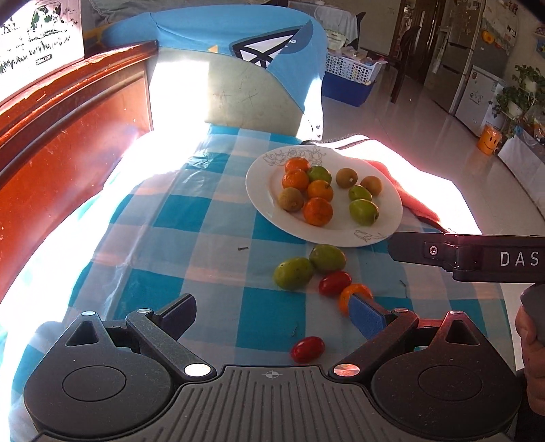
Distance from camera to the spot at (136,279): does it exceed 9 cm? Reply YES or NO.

YES

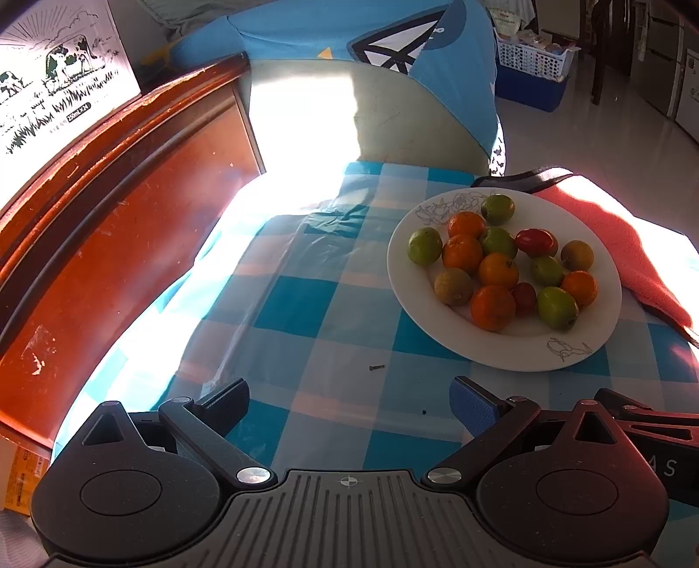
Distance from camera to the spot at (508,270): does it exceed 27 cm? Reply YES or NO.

NO

